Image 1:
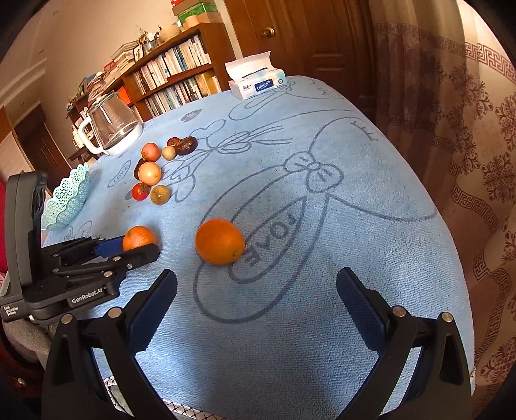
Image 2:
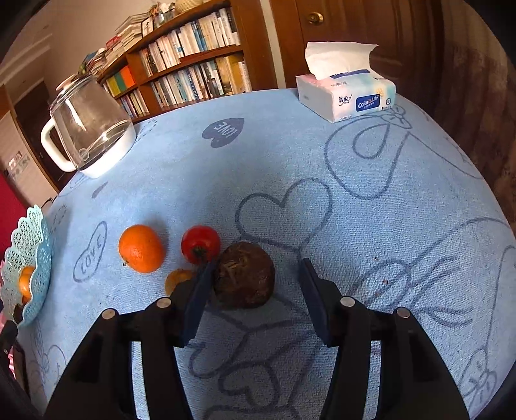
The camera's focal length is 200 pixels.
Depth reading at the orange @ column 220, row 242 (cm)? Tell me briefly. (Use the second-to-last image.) 14.3 cm from the camera.
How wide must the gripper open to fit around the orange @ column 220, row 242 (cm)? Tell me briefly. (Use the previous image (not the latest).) 4.1 cm wide.
